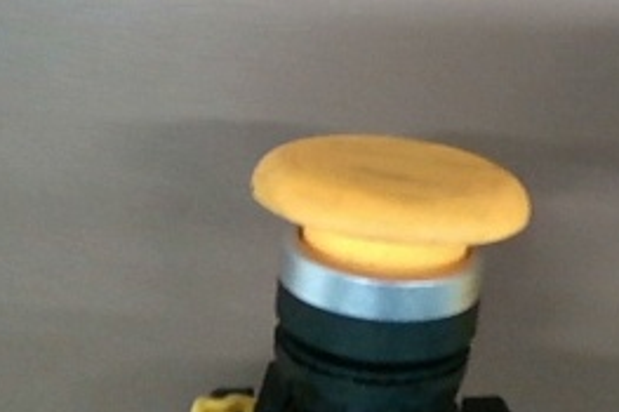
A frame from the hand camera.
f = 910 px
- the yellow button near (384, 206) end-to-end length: 3.9 centimetres
